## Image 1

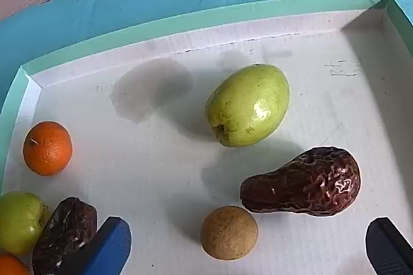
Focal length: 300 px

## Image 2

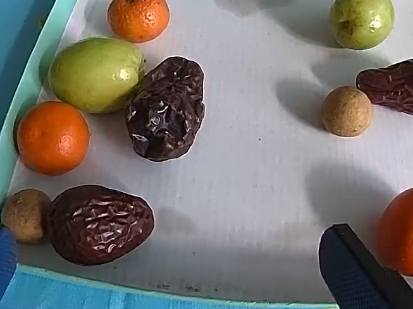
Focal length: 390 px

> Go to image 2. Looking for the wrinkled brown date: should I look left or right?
left
